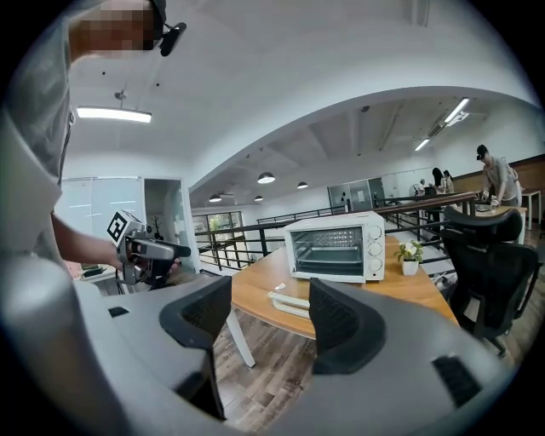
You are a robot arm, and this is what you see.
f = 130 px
I'd like the distance from the camera to the spot at (382, 157). No need to be exact. Answer in a sentence. Answer: The spot at (382, 157) is at a depth of 4.3 metres.
How far does the camera sit from the spot at (281, 203)? No need to be exact. Answer in a sentence. Answer: The depth at the spot at (281, 203) is 6.8 metres.
The spot at (261, 329) and the spot at (169, 167): how much farther off is the second one? No need to be exact. Answer in a sentence. Answer: The spot at (169, 167) is more remote from the camera than the spot at (261, 329) by 1.4 metres.
Compute the depth of the spot at (282, 125) in camera coordinates. No need to be exact. Answer in a sentence. Answer: The depth at the spot at (282, 125) is 1.4 metres.
How far is the spot at (211, 294) located from the spot at (261, 329)? No need to be exact. Answer in a sentence. Answer: The Euclidean distance from the spot at (211, 294) to the spot at (261, 329) measures 1.6 metres.
Who's farther from the camera here, the spot at (211, 294) or the spot at (167, 231)? Answer in a sentence. Answer: Between the spot at (211, 294) and the spot at (167, 231), the more distant from the lens is the spot at (167, 231).
